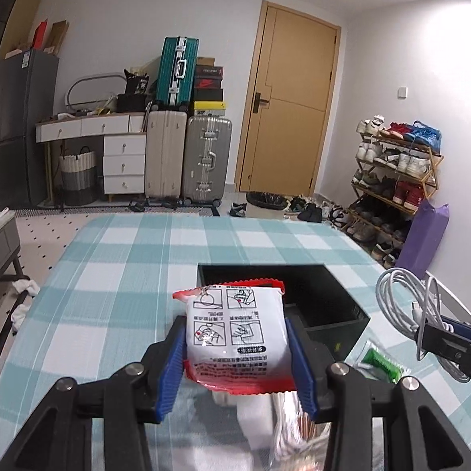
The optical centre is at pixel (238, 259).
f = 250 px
Suppose the camera sits at the origin with axes x right, y down, z forward. Where, in m, is the white sachet?
Answer:
(-0.001, 0.032, 0.103)
